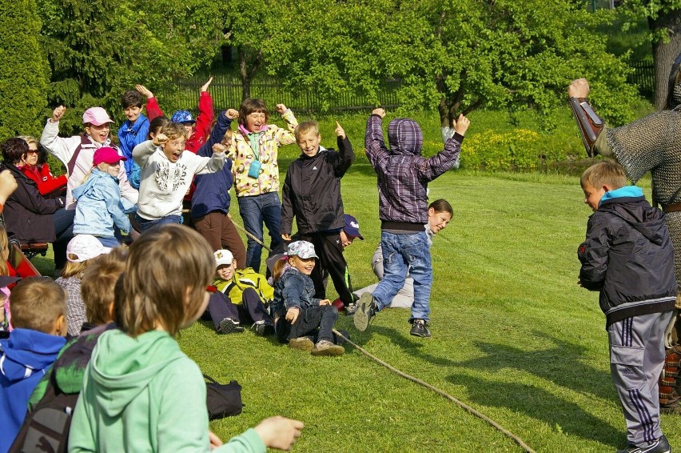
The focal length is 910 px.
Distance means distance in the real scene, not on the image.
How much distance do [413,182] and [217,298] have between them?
226 centimetres

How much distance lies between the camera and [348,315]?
9.62m

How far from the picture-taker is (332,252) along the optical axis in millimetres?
9133

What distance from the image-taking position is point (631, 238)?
5383 mm

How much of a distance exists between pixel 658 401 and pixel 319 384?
2.54m

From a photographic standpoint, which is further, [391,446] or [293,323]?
[293,323]

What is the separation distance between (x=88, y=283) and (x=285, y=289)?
4225mm

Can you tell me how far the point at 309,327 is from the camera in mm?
8047

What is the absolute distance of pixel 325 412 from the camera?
6.27 meters

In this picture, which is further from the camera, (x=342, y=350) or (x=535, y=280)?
(x=535, y=280)

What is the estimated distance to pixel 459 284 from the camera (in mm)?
12219

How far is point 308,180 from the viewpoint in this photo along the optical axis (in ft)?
29.8

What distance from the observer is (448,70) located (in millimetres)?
24781

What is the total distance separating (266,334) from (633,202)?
13.5ft

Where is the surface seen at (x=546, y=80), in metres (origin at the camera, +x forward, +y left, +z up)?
(24.41, -5.52, 3.91)

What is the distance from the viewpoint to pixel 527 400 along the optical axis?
21.6 ft

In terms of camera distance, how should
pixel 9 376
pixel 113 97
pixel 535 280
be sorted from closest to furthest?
pixel 9 376 < pixel 535 280 < pixel 113 97

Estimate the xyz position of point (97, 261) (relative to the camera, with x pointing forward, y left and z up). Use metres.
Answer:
(4.16, 1.11, -0.16)

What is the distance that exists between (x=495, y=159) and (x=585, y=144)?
20.8 metres

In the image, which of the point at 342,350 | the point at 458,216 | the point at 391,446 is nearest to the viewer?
the point at 391,446

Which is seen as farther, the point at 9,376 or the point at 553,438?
the point at 553,438

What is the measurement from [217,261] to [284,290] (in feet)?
3.83

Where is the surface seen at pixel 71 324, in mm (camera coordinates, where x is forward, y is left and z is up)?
(6625, 1959, -713)
